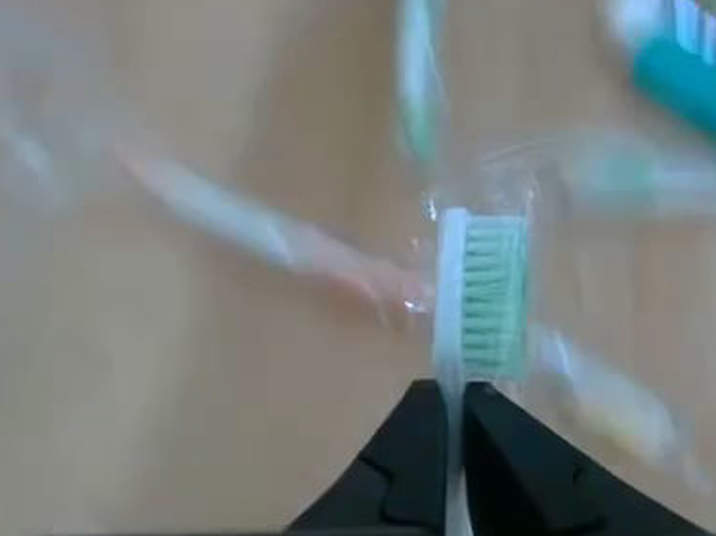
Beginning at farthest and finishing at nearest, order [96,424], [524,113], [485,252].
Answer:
[524,113] → [96,424] → [485,252]

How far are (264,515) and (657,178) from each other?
0.630ft

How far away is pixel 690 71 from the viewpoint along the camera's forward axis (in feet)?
0.83

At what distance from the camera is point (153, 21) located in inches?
9.46

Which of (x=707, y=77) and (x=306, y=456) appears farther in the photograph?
(x=707, y=77)

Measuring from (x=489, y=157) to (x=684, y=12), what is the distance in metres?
0.14

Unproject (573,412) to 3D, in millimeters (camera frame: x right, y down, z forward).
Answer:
(68, 46, 189)

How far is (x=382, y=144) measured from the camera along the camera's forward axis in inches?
8.99

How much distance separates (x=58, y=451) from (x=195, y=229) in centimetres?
7.6

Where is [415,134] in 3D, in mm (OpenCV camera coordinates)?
(22, -50, 232)

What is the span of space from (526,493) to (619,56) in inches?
10.04

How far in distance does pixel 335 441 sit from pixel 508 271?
0.272ft

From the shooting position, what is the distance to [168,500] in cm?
16.3

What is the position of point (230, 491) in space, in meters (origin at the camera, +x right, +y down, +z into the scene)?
(-0.034, 0.060, 0.166)

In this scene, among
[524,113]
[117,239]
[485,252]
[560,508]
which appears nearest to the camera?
[560,508]

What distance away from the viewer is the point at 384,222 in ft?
0.70

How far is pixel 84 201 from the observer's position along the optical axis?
200mm

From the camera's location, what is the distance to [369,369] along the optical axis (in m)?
0.19

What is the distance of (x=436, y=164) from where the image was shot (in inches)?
8.95

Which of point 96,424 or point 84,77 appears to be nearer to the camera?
point 96,424

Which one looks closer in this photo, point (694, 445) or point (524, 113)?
point (694, 445)

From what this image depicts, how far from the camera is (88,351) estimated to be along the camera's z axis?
0.585 ft

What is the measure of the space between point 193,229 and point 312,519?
15.3 cm
